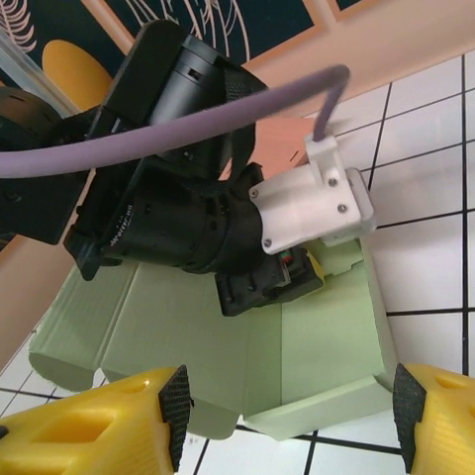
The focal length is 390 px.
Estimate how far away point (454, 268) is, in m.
0.306
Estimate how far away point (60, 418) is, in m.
0.068
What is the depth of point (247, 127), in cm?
20.4
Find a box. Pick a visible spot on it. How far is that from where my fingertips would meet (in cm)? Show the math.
Where the fingertips would meet: pixel (290, 385), depth ~ 9.3 cm
Box: pixel (305, 365), depth ~ 31.4 cm
Forward = object depth - fingertip depth = 31.4 - 9.3 = 22.1 cm
Right of the fingertips ~ 1.7 cm
Down from the fingertips ~ 6.5 cm
Straight-line distance = sqrt(forward**2 + right**2 + down**2) = sqrt(22.1**2 + 1.7**2 + 6.5**2) = 23.1 cm
